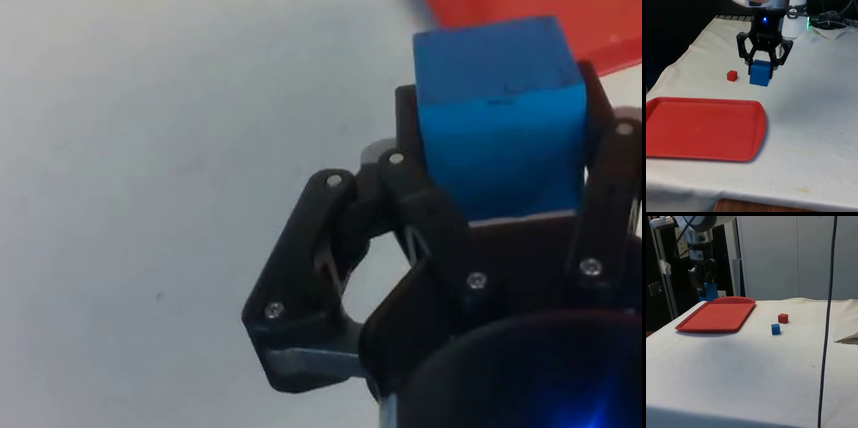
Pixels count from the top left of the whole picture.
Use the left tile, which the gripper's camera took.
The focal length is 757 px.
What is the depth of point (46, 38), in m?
0.394
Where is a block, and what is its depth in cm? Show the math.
Position in the image: (499, 113)
Edges: (419, 130), (584, 110)
Size in the image = √((584 - 419)² + (130 - 110)²) = 166 px
True size ≈ 4.1 cm
Distance = focal length × true size / size in the image = 757 × 4.1 / 166 = 18.7 cm
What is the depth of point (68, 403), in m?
0.549
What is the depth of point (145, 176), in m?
0.447
